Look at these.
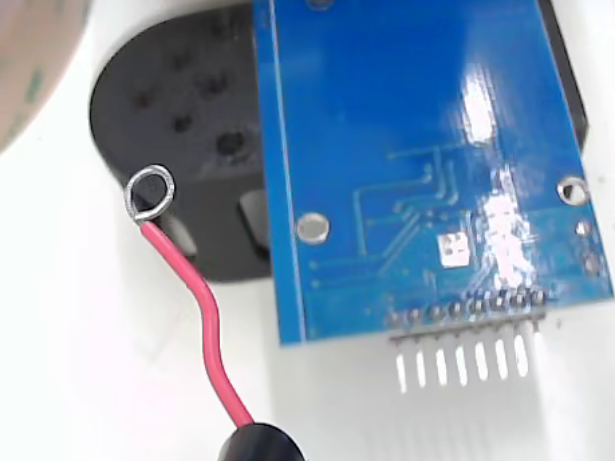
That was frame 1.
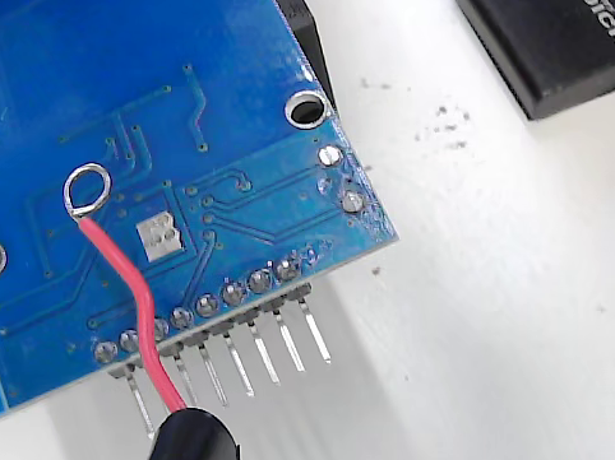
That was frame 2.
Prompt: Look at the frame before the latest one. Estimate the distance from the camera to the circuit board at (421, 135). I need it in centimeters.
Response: Roughly 26 cm.

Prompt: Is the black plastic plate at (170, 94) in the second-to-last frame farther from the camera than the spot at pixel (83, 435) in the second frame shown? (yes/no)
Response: Yes.

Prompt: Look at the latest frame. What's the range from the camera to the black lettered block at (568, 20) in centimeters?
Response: Roughly 23 cm.

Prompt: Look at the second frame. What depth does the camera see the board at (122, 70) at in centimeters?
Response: Roughly 18 cm.

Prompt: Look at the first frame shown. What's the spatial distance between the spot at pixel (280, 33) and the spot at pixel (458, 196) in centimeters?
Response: Roughly 8 cm.

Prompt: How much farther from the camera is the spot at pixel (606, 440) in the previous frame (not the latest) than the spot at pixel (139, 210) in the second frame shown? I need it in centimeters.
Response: 11 cm.

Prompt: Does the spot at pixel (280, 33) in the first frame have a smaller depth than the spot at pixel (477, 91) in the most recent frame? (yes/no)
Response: No.

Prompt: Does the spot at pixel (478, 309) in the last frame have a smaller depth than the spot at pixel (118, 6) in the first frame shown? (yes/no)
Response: Yes.

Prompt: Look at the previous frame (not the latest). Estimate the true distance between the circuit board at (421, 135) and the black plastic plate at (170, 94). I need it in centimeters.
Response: Roughly 8 cm.

